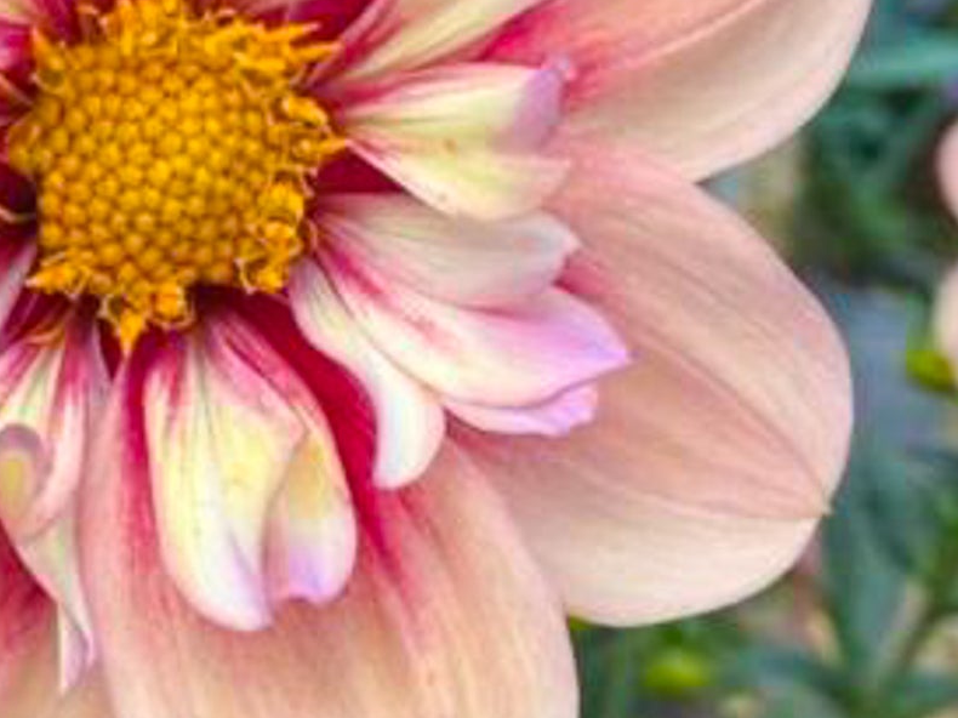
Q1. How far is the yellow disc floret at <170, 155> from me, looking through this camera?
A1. Depth: 24.7 centimetres.

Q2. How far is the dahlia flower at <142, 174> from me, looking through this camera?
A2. Depth: 24.7 centimetres.

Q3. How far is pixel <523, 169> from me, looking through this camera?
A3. Depth: 23.2 centimetres.

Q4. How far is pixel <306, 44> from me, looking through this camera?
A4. Depth: 24.9 centimetres.

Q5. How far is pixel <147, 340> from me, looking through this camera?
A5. Depth: 24.9 centimetres.

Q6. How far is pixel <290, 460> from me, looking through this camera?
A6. Depth: 24.1 centimetres.

